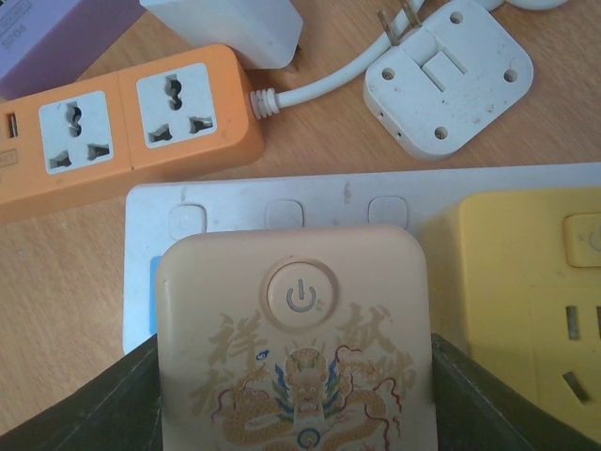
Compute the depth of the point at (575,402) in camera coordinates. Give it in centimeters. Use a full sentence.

From where the picture was taken, the point at (575,402) is about 8.1 cm away.

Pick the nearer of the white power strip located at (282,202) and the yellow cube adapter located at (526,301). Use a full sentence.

Depth-wise, of the white power strip located at (282,202) and the yellow cube adapter located at (526,301), the nearer is the yellow cube adapter.

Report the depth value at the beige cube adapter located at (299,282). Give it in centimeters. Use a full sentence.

In camera coordinates, the beige cube adapter located at (299,282) has a depth of 6.8 cm.

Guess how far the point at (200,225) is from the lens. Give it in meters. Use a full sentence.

The estimated depth of the point at (200,225) from the camera is 0.157 m.

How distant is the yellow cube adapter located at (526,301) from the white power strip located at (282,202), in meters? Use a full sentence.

The actual distance between the white power strip located at (282,202) and the yellow cube adapter located at (526,301) is close to 0.095 m.

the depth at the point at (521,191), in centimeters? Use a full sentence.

The distance between the lens and the point at (521,191) is 8.7 cm.

